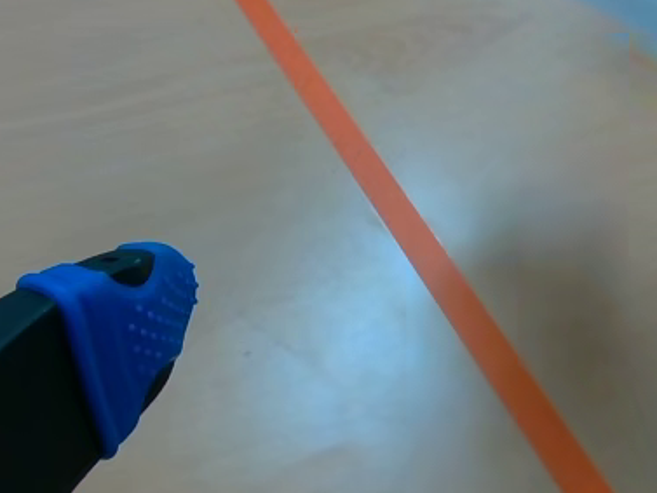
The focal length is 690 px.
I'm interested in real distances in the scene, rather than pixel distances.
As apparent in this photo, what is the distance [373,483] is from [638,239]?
0.196m

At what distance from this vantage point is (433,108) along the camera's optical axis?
1.332 feet

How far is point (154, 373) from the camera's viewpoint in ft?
0.350

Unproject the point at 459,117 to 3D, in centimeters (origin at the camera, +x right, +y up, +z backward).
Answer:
(7.8, 7.7, -40.3)

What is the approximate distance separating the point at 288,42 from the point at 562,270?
0.725 feet

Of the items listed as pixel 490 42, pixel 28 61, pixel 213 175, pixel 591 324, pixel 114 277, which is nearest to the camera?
pixel 114 277

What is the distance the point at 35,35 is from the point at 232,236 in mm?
191

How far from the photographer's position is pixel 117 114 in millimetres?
392

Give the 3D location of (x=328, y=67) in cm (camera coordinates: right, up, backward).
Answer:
(0.1, 11.0, -42.3)

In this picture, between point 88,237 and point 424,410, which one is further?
point 88,237

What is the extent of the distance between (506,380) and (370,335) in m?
0.066

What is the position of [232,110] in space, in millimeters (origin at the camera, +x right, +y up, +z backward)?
(-53, 77, -398)

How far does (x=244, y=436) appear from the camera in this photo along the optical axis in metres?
0.289

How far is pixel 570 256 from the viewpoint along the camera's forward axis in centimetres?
34.7

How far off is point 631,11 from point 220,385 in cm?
24.0

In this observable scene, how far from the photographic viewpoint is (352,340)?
0.316m

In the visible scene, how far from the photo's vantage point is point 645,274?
34.3 centimetres

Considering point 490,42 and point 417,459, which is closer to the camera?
point 417,459

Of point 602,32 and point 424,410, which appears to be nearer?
point 424,410

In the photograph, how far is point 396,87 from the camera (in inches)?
16.36

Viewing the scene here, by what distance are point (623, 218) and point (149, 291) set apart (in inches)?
12.69

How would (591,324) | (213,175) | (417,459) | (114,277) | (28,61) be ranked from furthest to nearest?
1. (28,61)
2. (213,175)
3. (591,324)
4. (417,459)
5. (114,277)

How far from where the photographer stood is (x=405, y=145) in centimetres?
38.7
